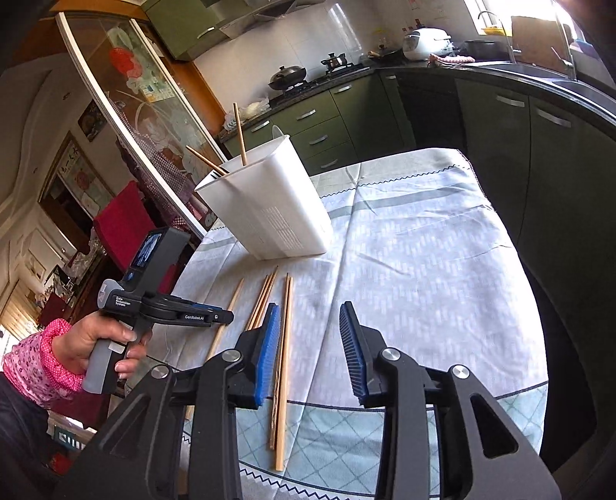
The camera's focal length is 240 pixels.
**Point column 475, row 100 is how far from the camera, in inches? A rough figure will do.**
roughly 23 in

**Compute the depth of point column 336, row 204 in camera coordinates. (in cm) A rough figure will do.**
roughly 39 cm

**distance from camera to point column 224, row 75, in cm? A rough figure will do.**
roughly 159 cm

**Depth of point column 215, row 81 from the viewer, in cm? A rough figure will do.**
roughly 162 cm

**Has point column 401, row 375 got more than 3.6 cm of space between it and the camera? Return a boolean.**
true

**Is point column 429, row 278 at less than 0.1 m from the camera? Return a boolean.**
false

